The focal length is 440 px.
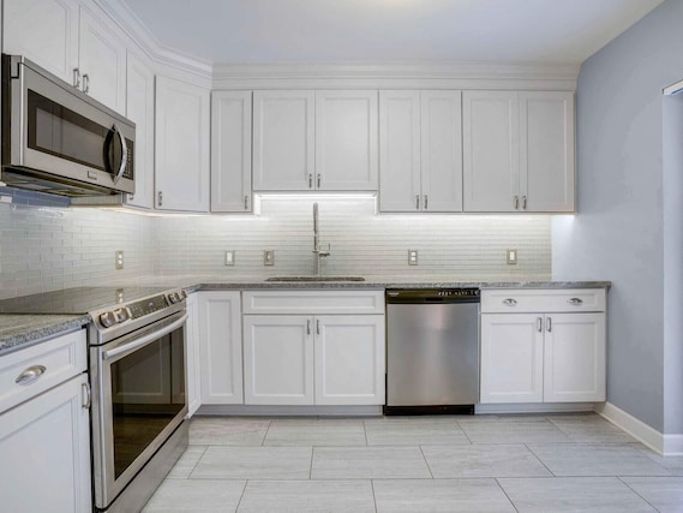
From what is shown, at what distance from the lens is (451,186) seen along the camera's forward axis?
10.6ft

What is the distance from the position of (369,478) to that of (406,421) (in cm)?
77

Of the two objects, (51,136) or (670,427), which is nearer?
(51,136)

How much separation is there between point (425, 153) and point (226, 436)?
2.33 m

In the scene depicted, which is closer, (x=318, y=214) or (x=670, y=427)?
(x=670, y=427)

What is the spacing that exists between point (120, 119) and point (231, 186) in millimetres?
1003

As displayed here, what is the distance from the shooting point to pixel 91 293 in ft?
7.31

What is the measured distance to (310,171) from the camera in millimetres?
3195

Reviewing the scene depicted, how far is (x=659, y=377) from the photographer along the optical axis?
8.11 ft

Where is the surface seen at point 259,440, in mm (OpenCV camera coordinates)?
(-490, 1101, 2648)

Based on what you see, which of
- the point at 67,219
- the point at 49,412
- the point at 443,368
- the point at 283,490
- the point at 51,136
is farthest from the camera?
the point at 443,368

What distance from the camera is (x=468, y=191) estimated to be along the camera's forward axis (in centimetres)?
323

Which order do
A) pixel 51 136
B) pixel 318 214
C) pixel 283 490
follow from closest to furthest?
pixel 51 136
pixel 283 490
pixel 318 214

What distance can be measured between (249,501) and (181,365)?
81cm

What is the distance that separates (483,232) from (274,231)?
166 centimetres

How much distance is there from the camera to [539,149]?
326 cm

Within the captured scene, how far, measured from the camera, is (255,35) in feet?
9.03

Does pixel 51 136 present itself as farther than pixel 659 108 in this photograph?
No

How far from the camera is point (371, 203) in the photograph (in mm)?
3505

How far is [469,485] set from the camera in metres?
2.14

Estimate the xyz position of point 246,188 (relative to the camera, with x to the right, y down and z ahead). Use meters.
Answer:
(-0.69, -0.50, 3.20)

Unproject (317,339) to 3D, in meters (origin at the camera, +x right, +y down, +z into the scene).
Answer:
(-0.16, 0.54, 2.91)

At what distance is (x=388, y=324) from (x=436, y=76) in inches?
71.6
